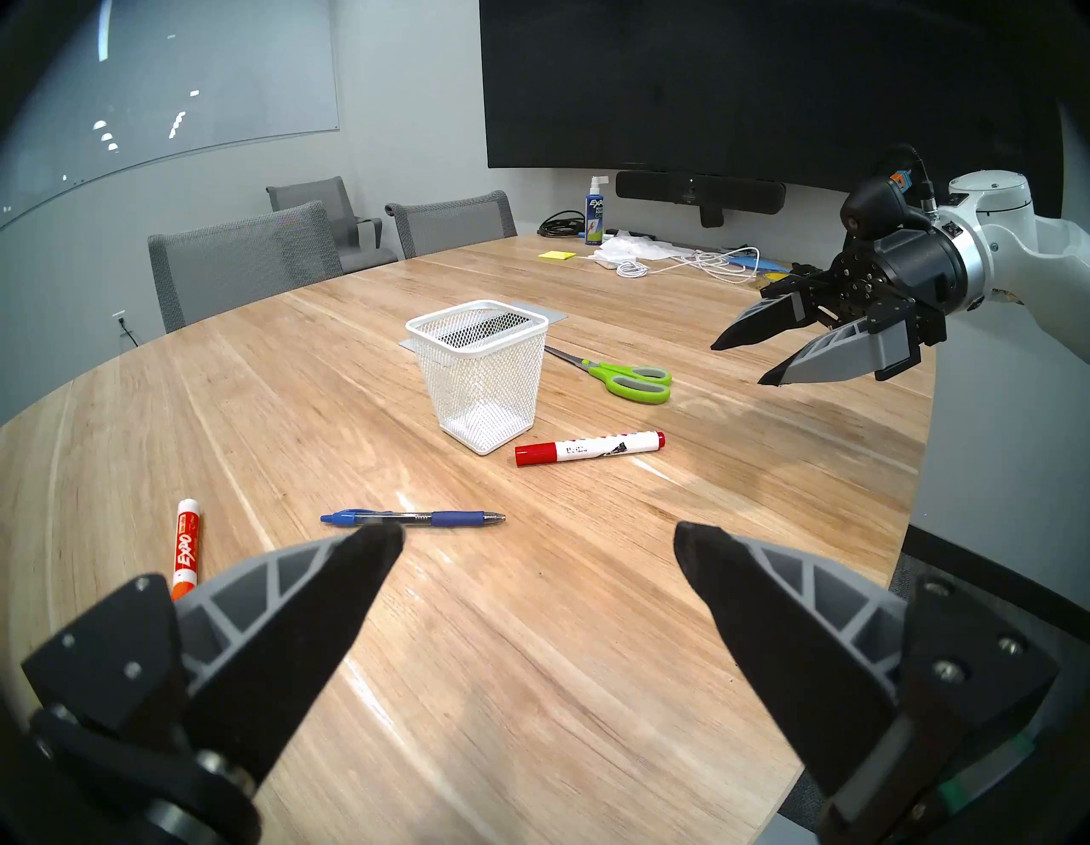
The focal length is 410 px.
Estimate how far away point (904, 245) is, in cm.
23.8
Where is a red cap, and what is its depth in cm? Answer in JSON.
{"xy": [539, 453], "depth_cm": 35.6}
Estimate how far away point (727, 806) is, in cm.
15.5
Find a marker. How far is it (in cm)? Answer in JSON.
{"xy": [645, 441], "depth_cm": 36.7}
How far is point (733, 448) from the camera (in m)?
0.38
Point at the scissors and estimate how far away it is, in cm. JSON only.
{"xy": [645, 385], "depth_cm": 46.1}
